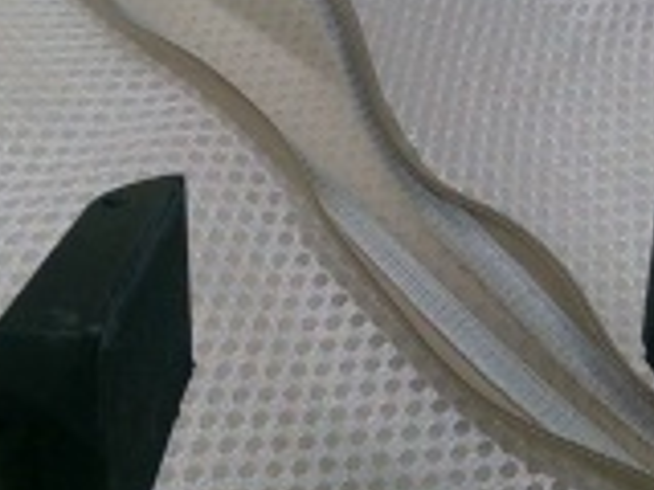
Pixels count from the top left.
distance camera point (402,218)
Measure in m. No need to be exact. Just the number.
0.16
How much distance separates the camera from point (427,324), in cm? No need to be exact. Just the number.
15
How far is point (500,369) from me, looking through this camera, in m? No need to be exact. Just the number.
0.15
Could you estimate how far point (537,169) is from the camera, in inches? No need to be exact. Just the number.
7
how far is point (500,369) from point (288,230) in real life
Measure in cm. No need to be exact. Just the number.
4
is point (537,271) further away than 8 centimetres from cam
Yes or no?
Yes
